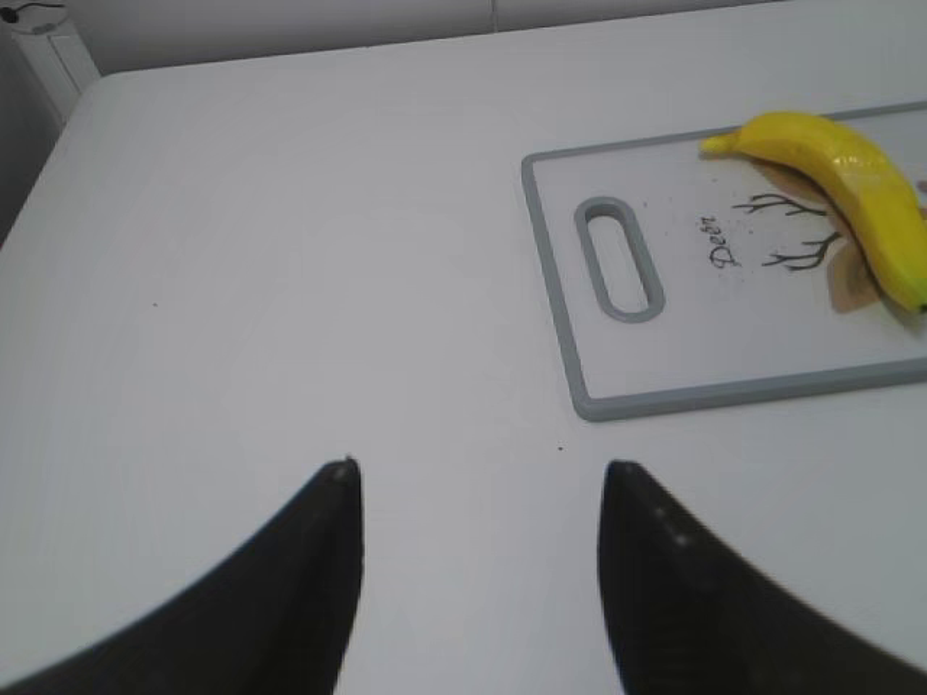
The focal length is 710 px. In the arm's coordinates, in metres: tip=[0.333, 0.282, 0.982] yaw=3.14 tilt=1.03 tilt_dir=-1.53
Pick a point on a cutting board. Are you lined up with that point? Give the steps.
Cutting board: at (710, 283)
Where the gripper would land if lowered vertically: below the picture
Gap right in the picture ~ 0.131 m
Gap up in the picture ~ 0.243 m
Picture right, in the arm's axes = (cos(yaw), sin(yaw)) = (cos(3.14), sin(3.14)) = (-1.000, 0.002)
Picture up, in the arm's axes = (-sin(yaw), cos(yaw)) = (-0.002, -1.000)
Move = gap right * picture right + gap up * picture up = 0.131 * (-1.000, 0.002) + 0.243 * (-0.002, -1.000) = (-0.131, -0.243) m
Target = tip + move = (0.333, 0.282) + (-0.131, -0.243) = (0.202, 0.039) m
Length of the move = sqrt((-0.131)**2 + (-0.243)**2) = 0.276 m
Lined up (within 0.02 m)? 0.276 >= 0.02, so no
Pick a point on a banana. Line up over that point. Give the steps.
Banana: at (848, 165)
Where the gripper would land if lowered vertically: below the picture
Gap right in the picture ~ 0.221 m
Gap up in the picture ~ 0.308 m
Picture right, in the arm's axes = (cos(yaw), sin(yaw)) = (cos(3.14), sin(3.14)) = (-1.000, 0.002)
Picture up, in the arm's axes = (-sin(yaw), cos(yaw)) = (-0.002, -1.000)
Move = gap right * picture right + gap up * picture up = 0.221 * (-1.000, 0.002) + 0.308 * (-0.002, -1.000) = (-0.222, -0.308) m
Target = tip + move = (0.333, 0.282) + (-0.222, -0.308) = (0.111, -0.026) m
Length of the move = sqrt((-0.222)**2 + (-0.308)**2) = 0.380 m
Lined up before moving (within 0.02 m)? 0.380 >= 0.02, so no
